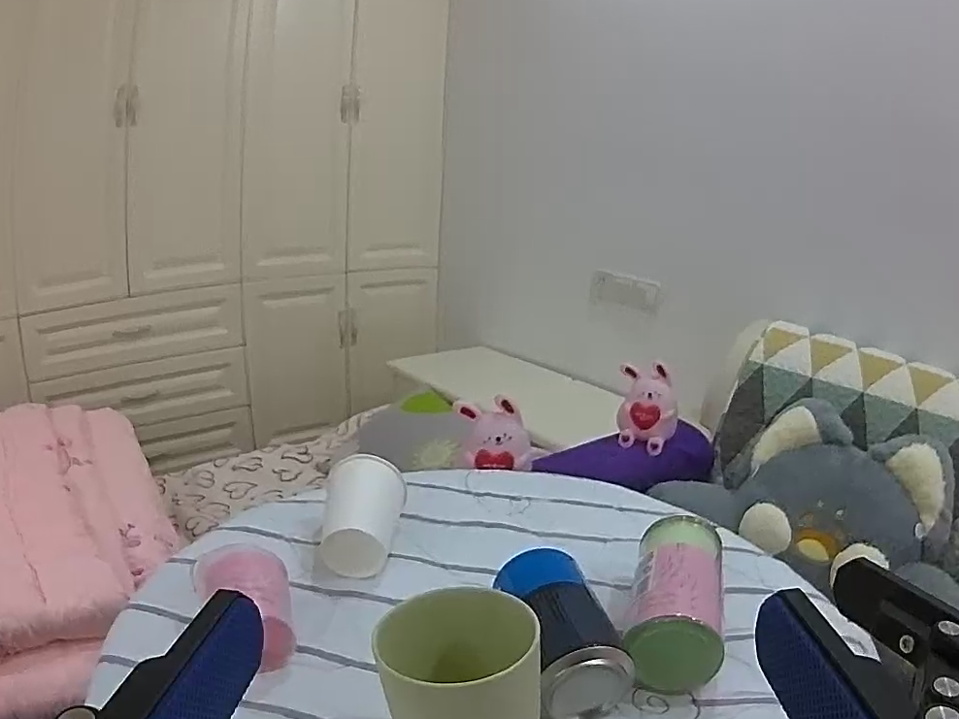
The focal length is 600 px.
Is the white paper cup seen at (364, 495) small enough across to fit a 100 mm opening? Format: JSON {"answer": true}
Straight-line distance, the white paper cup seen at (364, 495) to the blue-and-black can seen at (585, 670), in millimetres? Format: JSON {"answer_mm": 235}
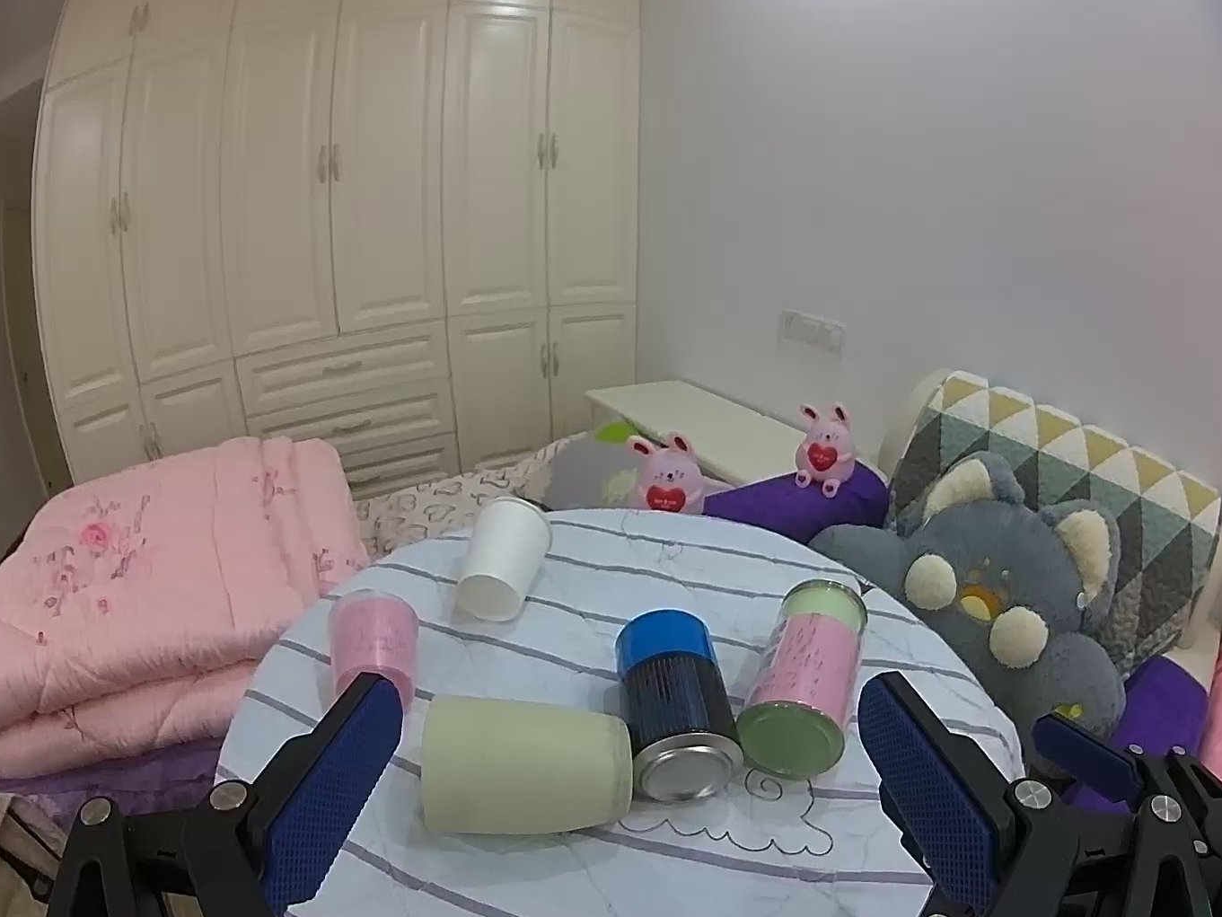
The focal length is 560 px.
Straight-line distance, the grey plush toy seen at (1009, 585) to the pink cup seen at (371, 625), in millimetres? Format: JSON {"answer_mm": 824}
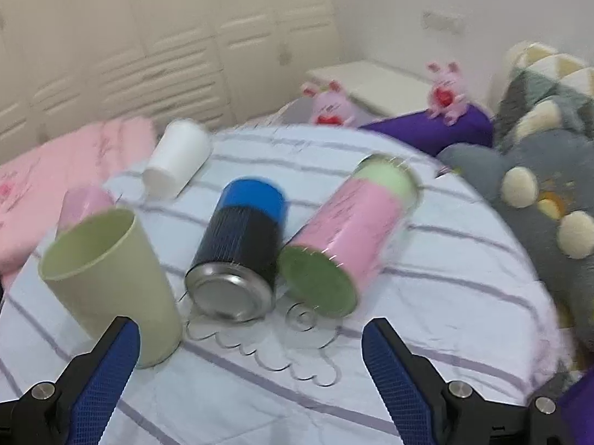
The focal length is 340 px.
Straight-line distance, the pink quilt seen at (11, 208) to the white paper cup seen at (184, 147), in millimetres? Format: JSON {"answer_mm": 852}
